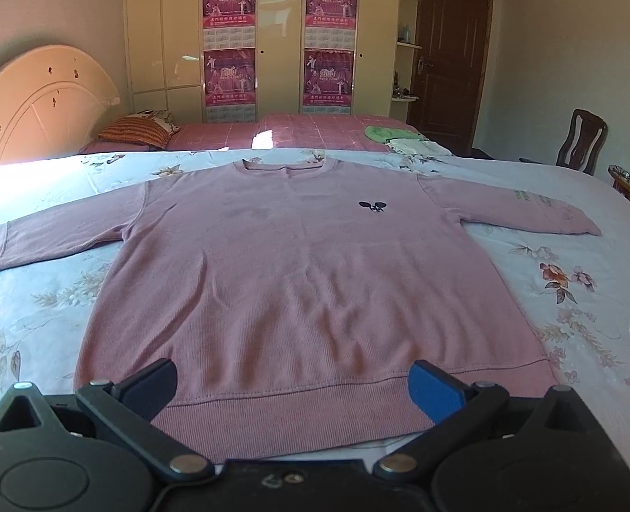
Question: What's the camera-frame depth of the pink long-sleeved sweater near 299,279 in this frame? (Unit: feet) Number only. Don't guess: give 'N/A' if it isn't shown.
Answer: 1.3

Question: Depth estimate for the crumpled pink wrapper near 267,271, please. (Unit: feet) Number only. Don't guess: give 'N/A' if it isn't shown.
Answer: N/A

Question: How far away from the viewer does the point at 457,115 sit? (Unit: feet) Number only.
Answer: 10.6

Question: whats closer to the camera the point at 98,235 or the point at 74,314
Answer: point at 74,314

